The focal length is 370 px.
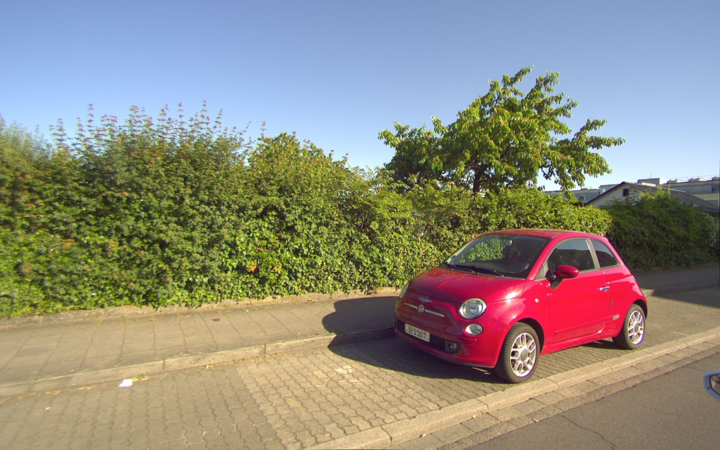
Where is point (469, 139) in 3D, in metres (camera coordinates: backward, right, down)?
(-8.85, 2.56, -2.03)

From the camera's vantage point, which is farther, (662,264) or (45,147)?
(662,264)

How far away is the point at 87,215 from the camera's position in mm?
5042

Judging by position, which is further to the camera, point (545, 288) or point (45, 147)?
point (45, 147)

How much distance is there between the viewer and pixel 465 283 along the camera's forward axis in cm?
376

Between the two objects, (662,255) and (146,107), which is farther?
(662,255)

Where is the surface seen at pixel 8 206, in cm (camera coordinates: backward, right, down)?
(-468, -450, -26)

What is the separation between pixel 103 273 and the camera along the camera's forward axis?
5.05m

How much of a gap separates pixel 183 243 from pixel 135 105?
203cm

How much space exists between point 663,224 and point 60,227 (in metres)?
16.5

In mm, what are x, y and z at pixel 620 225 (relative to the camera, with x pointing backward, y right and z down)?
(-11438, 7986, -67)

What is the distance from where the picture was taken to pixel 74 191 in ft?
16.6

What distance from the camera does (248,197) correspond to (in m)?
5.92

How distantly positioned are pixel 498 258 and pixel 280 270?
3.54 metres

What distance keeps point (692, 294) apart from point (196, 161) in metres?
10.7

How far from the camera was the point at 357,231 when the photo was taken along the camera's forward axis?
7.20 metres

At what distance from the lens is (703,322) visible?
19.7 feet

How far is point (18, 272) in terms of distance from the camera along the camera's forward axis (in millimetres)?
4681

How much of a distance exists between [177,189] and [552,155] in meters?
8.61

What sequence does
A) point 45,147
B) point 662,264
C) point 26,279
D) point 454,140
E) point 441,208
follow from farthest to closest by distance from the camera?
point 662,264 > point 454,140 > point 441,208 > point 45,147 > point 26,279

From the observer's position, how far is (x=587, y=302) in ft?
14.2

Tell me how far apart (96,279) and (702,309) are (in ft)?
33.5

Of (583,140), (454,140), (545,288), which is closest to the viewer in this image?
(545,288)
